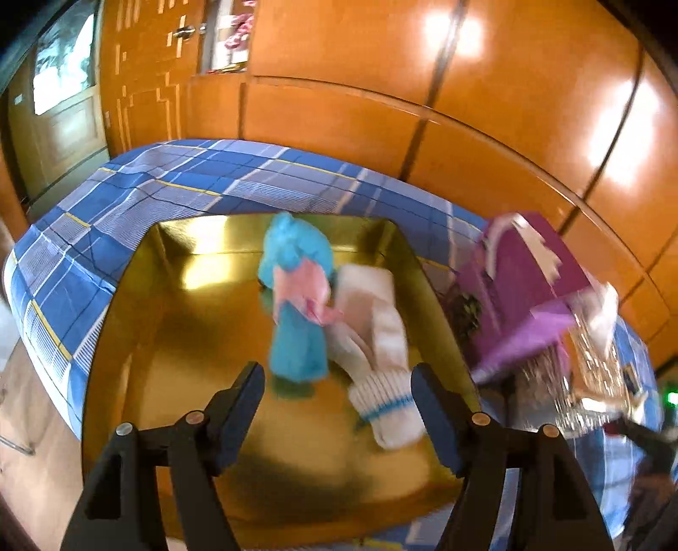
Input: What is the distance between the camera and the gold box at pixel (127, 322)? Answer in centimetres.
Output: 17.6
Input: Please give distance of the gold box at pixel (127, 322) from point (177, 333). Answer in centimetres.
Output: 5.1
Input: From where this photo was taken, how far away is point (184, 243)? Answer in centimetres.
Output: 25.0
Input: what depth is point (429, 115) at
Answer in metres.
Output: 0.367
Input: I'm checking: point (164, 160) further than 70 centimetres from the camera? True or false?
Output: false
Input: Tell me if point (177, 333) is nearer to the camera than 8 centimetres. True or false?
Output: false
